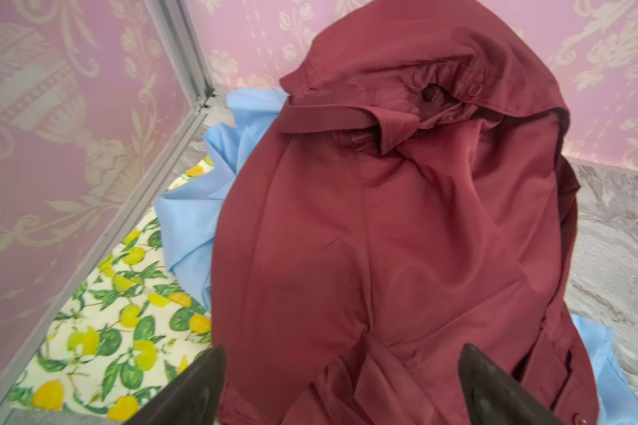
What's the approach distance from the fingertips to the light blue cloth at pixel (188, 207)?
14 cm along the approach axis.
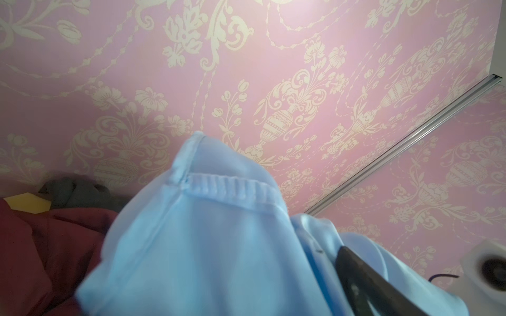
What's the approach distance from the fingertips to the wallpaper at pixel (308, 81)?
38 cm along the approach axis.
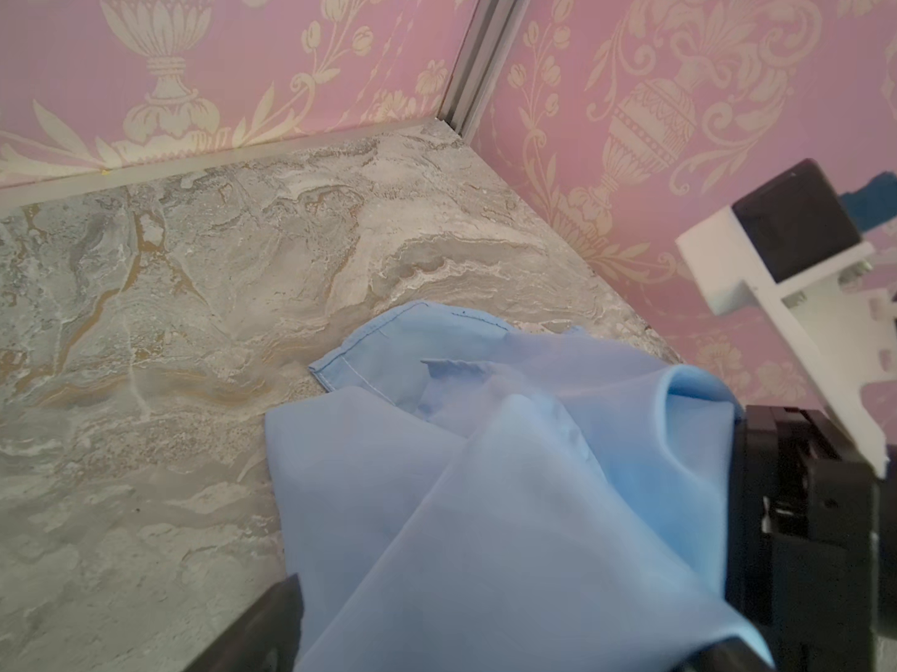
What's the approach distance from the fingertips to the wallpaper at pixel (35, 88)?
22 cm along the approach axis.
